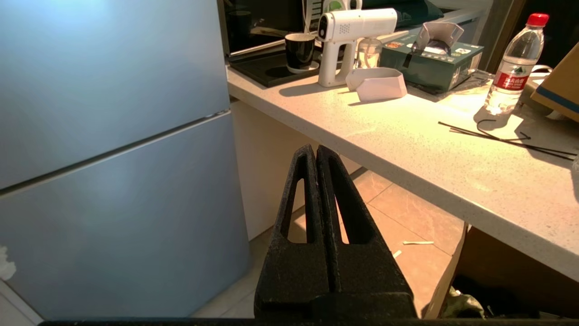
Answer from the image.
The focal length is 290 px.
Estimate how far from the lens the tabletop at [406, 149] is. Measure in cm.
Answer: 59.1cm
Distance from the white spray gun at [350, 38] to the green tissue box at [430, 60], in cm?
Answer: 22.1cm
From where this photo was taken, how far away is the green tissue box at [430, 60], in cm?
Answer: 77.5cm
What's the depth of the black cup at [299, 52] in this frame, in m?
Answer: 0.885m
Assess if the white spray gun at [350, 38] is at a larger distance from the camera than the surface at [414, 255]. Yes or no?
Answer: No
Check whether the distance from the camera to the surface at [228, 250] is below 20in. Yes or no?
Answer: No
